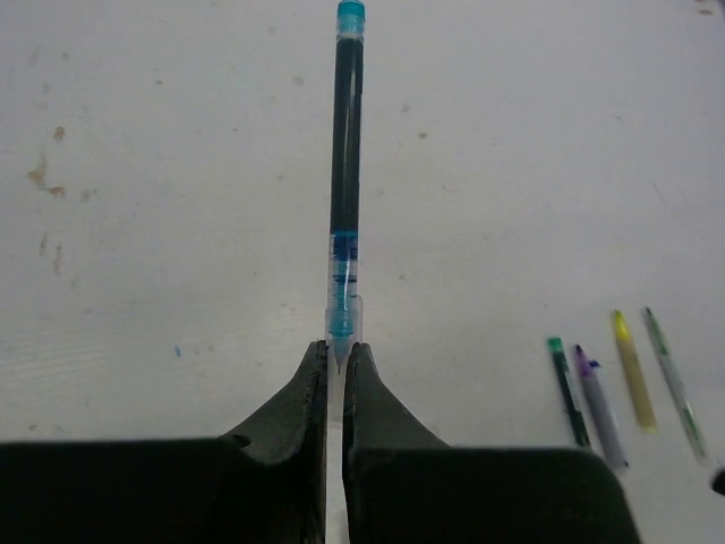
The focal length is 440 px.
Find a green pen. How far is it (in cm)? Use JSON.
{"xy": [671, 373], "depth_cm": 39.5}
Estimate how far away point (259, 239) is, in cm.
29.4
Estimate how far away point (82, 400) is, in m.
0.24
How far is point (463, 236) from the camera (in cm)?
35.4
